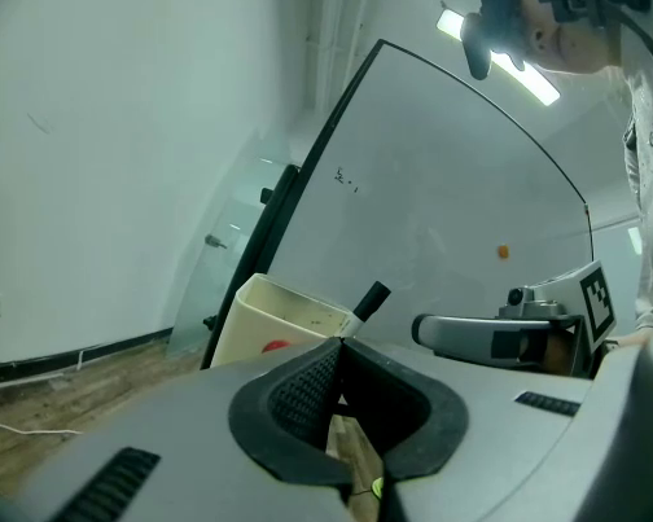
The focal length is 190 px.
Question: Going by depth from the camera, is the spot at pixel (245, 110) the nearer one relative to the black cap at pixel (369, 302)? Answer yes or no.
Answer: no

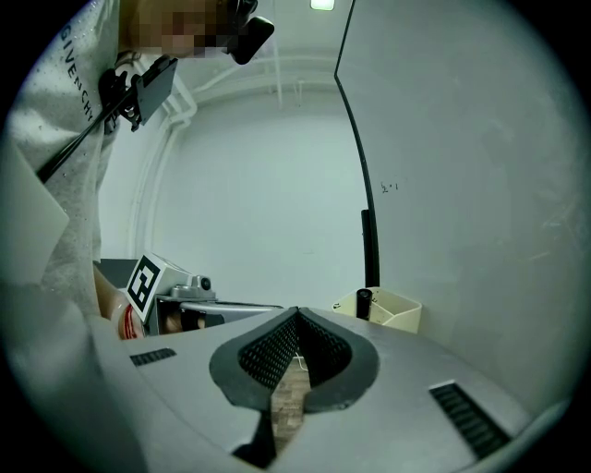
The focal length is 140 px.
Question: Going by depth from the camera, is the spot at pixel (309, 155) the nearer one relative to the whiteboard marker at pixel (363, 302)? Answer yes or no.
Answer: no

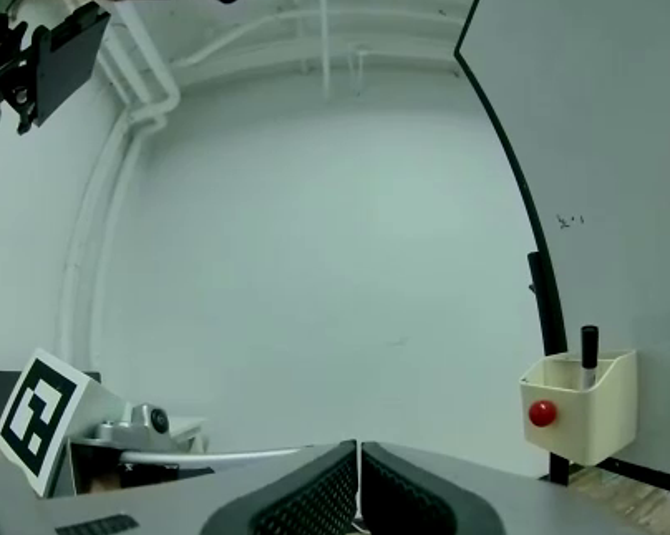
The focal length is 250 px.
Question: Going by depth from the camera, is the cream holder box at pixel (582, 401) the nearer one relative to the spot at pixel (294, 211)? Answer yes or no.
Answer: yes

